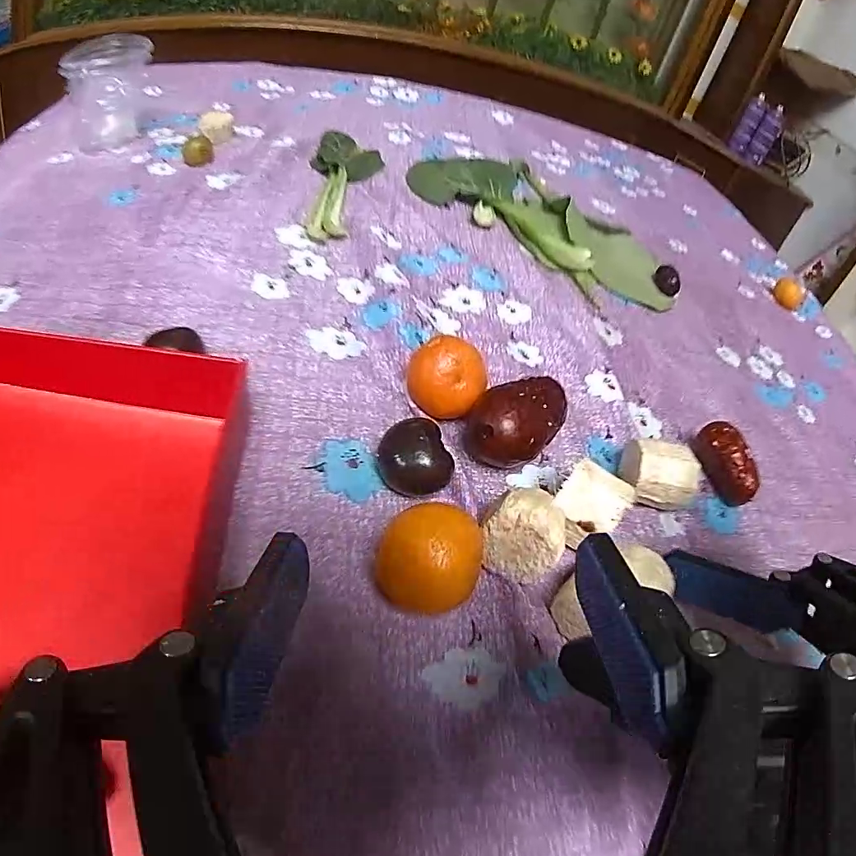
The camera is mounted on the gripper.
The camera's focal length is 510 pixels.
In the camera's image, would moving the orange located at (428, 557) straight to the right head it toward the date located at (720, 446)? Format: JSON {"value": "yes"}
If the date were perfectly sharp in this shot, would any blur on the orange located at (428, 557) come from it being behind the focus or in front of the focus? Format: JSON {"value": "in front of the focus"}
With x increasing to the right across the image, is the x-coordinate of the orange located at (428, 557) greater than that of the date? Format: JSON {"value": "no"}
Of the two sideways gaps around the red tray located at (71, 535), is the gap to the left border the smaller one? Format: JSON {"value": "yes"}
